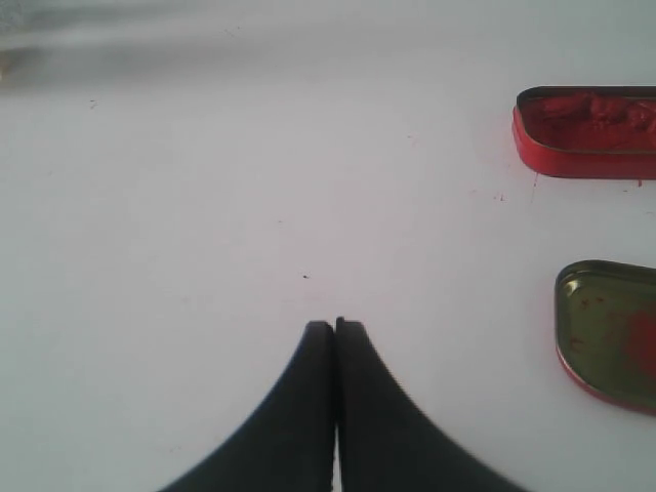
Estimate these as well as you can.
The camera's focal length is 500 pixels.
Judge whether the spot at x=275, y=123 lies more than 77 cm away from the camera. no
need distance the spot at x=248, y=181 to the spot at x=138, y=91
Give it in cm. 17.7 cm
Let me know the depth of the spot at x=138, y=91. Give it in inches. 18.2 in
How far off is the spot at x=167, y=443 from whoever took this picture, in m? 0.229 m
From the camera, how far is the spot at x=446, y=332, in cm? 26.2 cm
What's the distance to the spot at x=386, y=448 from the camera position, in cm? 6.8 cm
